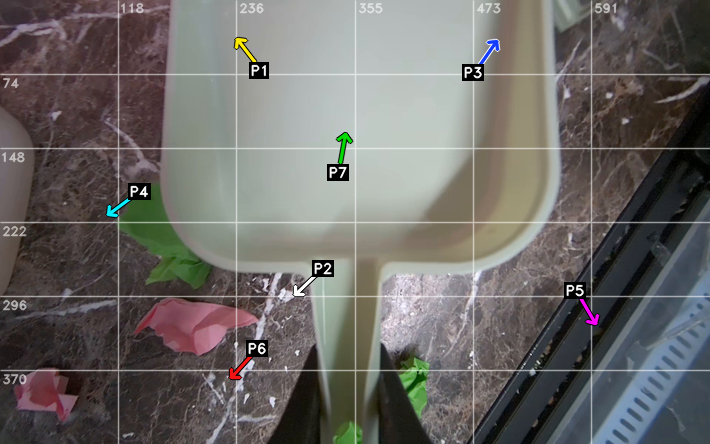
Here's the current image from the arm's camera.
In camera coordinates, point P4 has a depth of 8.5 in.
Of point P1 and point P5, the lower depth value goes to point P1.
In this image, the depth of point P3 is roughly 3.5 in.
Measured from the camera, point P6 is 8.6 in away.
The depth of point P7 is 3.8 in.
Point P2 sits 8.7 in from the camera.
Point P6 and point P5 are 13.1 in apart.
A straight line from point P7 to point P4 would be 9.4 in long.
